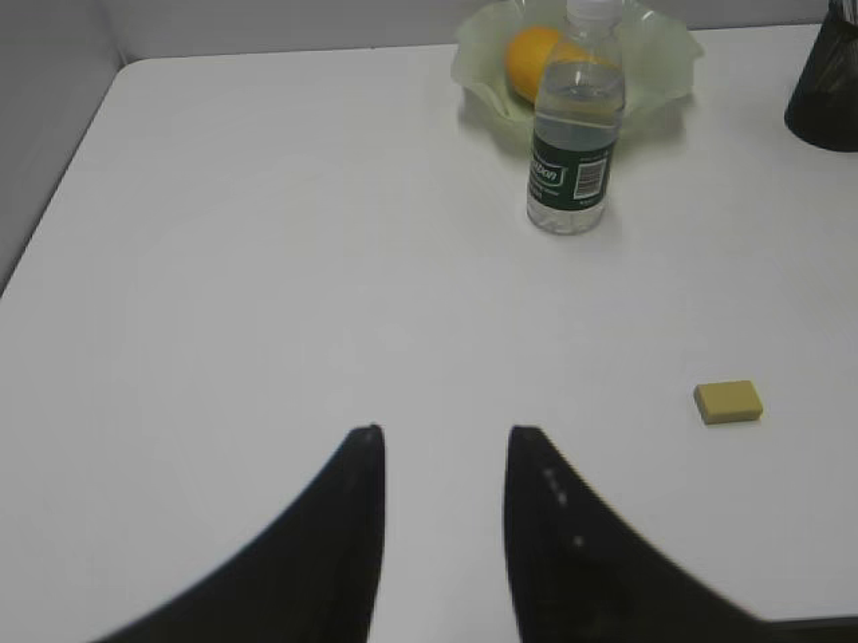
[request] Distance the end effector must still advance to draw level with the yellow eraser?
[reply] 0.24 metres
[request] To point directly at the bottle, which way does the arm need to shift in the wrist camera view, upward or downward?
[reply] up
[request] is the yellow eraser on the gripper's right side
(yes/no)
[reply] yes
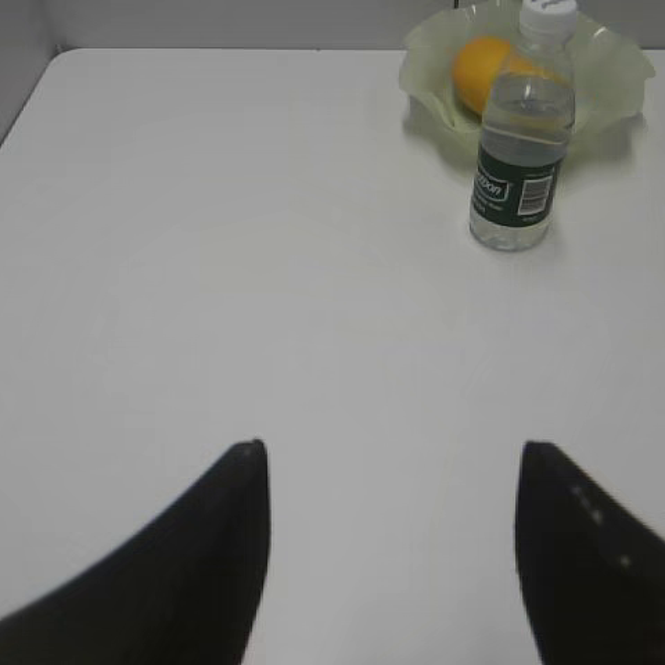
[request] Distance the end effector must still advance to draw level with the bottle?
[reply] 0.34 metres
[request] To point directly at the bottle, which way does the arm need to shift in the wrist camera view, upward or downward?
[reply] up
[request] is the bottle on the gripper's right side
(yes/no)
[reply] yes
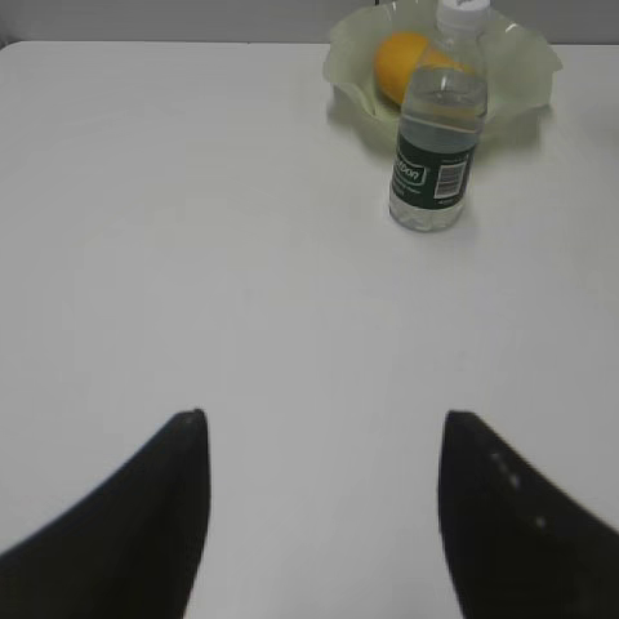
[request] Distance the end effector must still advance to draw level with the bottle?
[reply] 0.34 metres
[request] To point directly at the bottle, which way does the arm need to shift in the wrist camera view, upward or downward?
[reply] up
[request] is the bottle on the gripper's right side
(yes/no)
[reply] yes
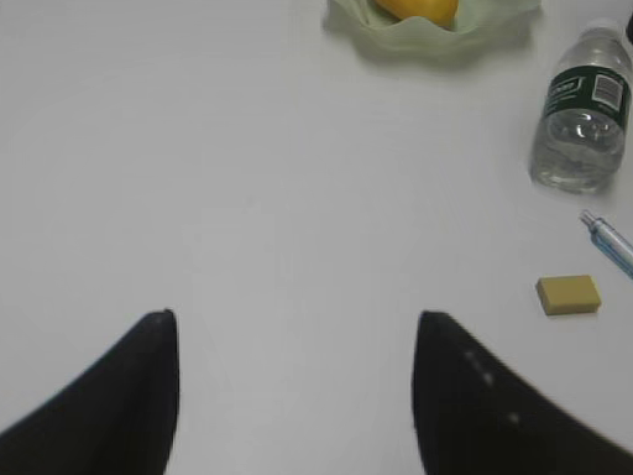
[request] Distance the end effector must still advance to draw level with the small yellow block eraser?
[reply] 0.23 metres
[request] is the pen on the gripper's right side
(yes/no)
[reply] yes
